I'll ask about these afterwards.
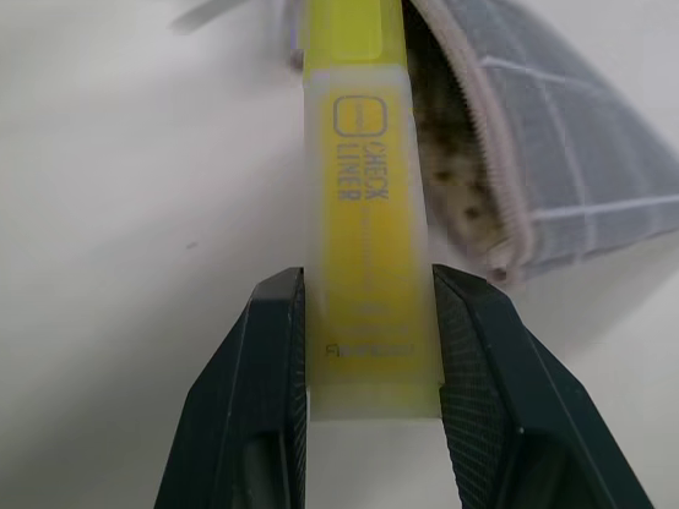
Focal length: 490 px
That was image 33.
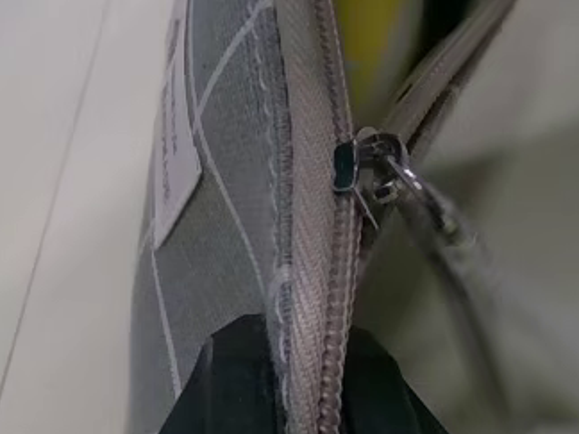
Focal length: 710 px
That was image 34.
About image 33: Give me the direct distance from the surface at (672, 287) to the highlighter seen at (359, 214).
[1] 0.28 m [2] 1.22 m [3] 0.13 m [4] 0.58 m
3
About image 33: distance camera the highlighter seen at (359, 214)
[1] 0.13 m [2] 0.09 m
2
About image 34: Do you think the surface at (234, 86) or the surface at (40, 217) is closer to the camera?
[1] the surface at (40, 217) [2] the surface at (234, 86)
2
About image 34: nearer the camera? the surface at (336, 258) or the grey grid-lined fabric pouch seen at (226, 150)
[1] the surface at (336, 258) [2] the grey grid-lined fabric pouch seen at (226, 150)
1
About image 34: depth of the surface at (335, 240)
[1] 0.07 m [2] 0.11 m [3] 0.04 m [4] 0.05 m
1
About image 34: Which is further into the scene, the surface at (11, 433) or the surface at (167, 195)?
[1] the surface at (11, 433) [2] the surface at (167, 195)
1
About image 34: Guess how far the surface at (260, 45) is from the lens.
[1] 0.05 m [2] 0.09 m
2
